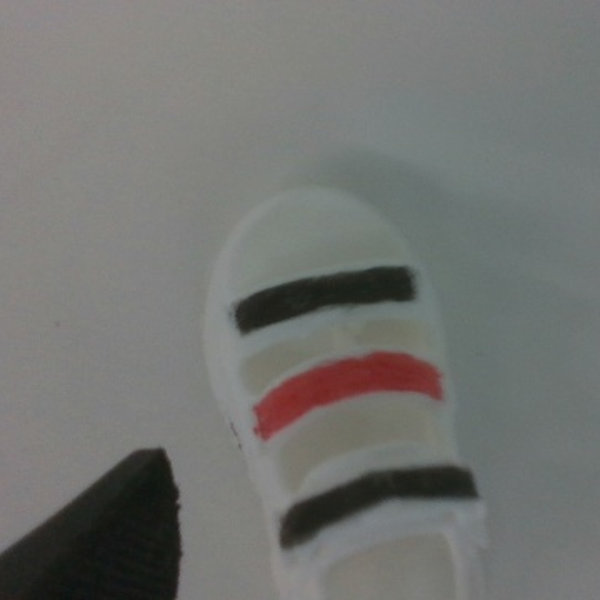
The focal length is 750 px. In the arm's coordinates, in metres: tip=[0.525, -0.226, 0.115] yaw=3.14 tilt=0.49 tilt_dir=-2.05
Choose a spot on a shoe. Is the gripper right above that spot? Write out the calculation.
Shoe: pixel (340, 415)
Going straight down, the gripper lands at: (370, 466)
Gap right in the image ≈ -0.006 m
Gap up in the image ≈ 0.010 m
Image right, in the arm's axes = (cos(yaw), sin(yaw)) = (cos(3.14), sin(3.14)) = (-1.000, 0.002)
Image up, in the arm's axes = (-sin(yaw), cos(yaw)) = (-0.002, -1.000)
Move = gap right * image right + gap up * image up = -0.006 * (-1.000, 0.002) + 0.010 * (-0.002, -1.000) = (0.006, -0.010) m
Target = tip + move = (0.525, -0.226) + (0.006, -0.010) = (0.531, -0.236) m
Length of the move = sqrt(0.006^2 + (-0.010)^2) = 0.012 m
Lined up (within 0.02 m)? 0.012 < 0.02, so yes
